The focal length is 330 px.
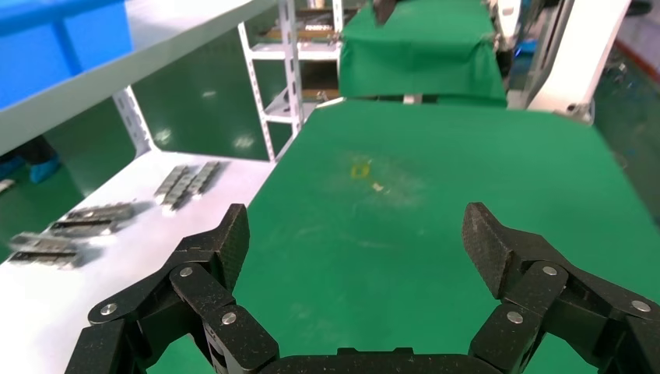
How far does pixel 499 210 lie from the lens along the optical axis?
1.640ft
